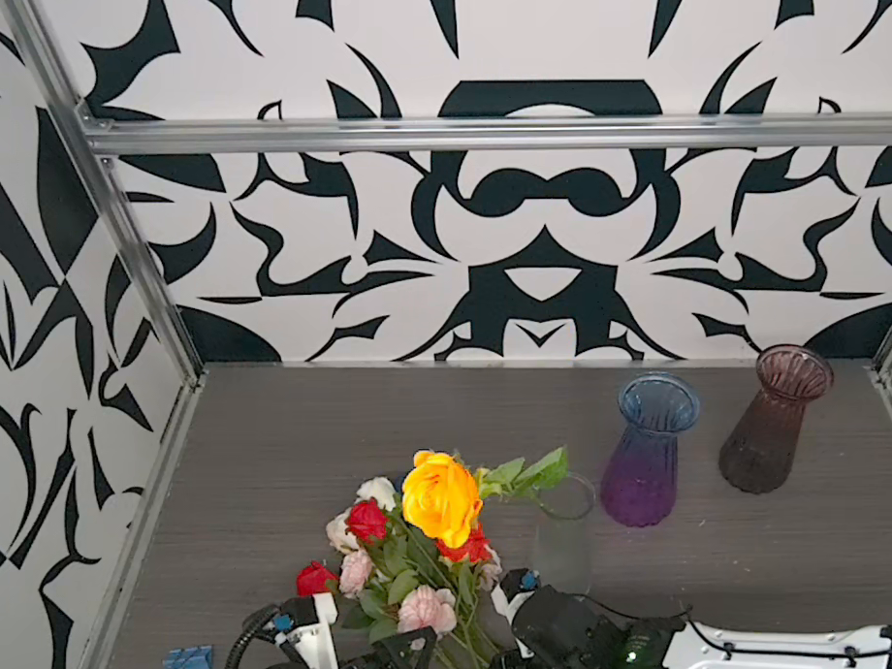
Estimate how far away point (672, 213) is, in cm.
108.1
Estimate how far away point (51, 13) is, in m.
0.86
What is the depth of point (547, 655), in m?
0.67
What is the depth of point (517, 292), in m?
1.18
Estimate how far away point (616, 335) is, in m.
1.25
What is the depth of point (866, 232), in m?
1.10
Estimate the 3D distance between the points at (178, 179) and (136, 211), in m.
0.09
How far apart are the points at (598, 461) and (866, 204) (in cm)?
54.2
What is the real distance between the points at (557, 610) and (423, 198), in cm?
65.3
